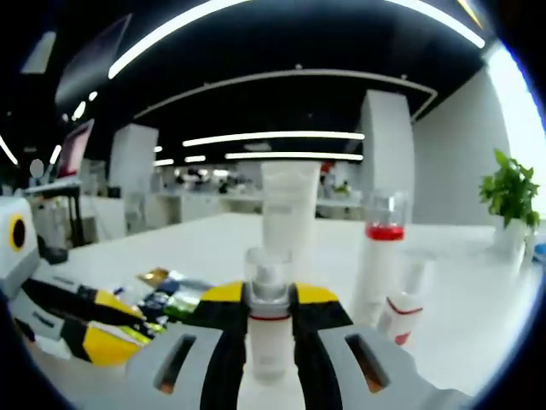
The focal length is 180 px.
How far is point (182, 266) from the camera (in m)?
0.327
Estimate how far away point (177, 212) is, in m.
2.944
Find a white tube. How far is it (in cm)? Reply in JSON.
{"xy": [291, 183], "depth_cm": 16.6}
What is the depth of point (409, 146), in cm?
204.6
